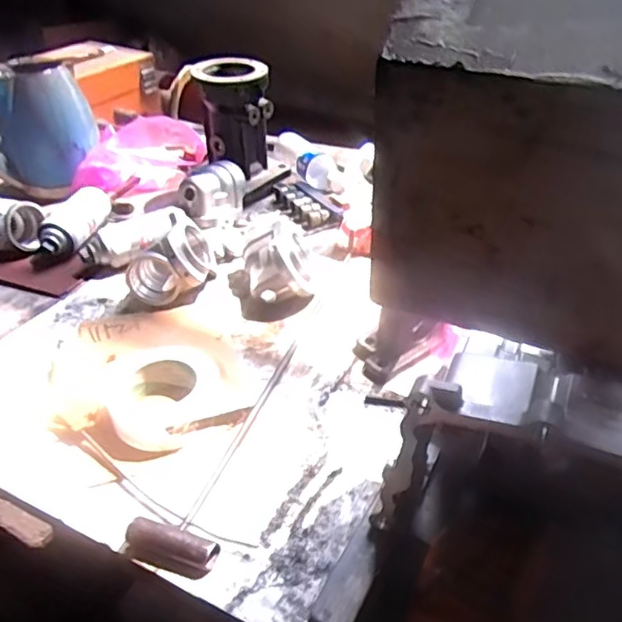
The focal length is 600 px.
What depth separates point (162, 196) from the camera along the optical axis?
109.2 centimetres

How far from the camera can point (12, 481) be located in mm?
723

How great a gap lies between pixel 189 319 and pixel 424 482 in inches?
17.62

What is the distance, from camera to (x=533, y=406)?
365 millimetres

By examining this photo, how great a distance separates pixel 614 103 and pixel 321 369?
57.2 cm

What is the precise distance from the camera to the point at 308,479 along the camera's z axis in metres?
0.60

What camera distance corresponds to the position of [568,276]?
228mm

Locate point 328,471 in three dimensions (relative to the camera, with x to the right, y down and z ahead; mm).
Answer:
(18, 166, 604)

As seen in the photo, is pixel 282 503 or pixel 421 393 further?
pixel 282 503

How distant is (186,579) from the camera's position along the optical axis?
503 millimetres

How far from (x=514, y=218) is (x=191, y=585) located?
430 mm

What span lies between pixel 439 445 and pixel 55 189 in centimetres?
87.5

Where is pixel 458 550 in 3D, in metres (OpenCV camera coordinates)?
(0.110, 0.178, 0.428)

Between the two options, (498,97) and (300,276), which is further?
(300,276)

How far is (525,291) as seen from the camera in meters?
0.24

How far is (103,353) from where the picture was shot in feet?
2.48

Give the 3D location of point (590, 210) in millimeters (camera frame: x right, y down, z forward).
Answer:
(98, -35, 207)

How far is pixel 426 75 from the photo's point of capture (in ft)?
0.66

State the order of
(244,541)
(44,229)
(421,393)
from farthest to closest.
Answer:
(44,229)
(244,541)
(421,393)

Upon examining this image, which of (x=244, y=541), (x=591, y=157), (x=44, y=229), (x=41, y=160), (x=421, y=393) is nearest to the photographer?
(x=591, y=157)

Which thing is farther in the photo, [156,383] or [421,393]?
[156,383]

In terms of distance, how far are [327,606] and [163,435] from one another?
0.896ft

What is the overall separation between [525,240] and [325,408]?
481 millimetres
